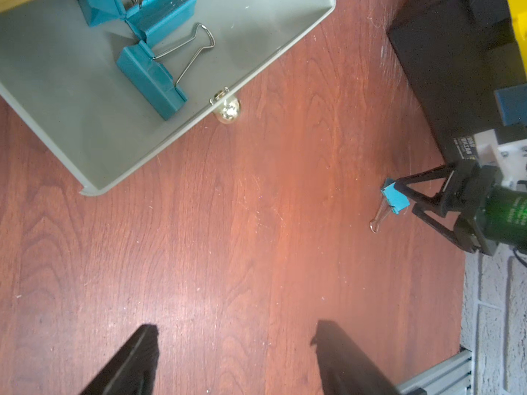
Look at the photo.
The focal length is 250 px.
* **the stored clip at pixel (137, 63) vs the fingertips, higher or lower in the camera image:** Higher.
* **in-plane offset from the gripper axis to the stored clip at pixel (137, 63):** 0.077 m to the left / 0.082 m up.
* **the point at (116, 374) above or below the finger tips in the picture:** Below.
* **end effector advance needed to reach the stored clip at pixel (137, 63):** 0.144 m.
